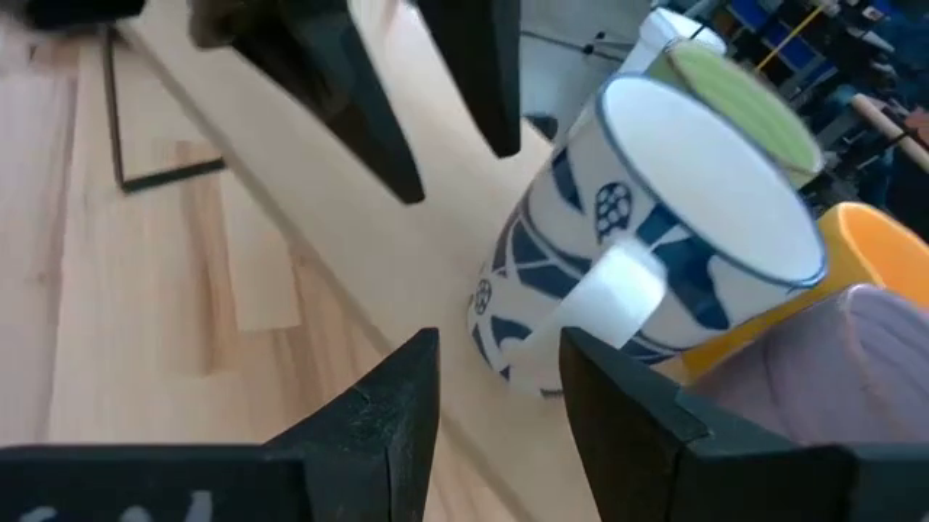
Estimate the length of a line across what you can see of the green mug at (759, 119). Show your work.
Physical size ≈ 8.9 cm
Opposite edges: (665, 48), (822, 167)
Size in the image = sqrt((822 - 665)^2 + (167 - 48)^2) = 197 px
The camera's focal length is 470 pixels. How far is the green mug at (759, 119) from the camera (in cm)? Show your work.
Depth = focal length * physical size / size in the image = 470 * 8.9 / 197 = 21.2 cm
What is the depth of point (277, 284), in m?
0.342
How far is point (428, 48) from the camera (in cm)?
33.6
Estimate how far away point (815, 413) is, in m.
0.127
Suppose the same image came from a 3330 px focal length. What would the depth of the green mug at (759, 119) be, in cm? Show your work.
Depth = focal length * physical size / size in the image = 3330 * 8.9 / 197 = 150.4 cm
